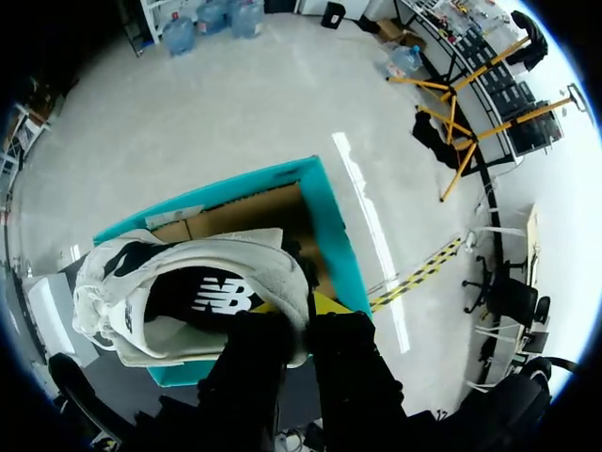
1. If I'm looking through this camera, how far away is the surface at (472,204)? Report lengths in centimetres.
165.1
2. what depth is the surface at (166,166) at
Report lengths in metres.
1.063
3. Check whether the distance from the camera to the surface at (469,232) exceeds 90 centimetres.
Yes.
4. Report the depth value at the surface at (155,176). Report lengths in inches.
41.0
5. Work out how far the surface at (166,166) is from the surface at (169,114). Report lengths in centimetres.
43.5
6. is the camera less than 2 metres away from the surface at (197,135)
Yes.
